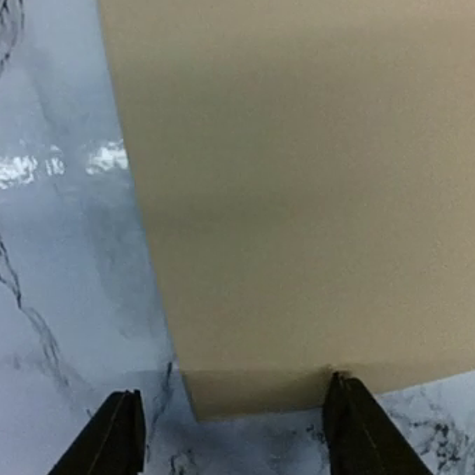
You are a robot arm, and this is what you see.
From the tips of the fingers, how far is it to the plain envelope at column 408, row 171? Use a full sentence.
The gap between the jaw tips and the plain envelope at column 408, row 171 is about 2.5 in.
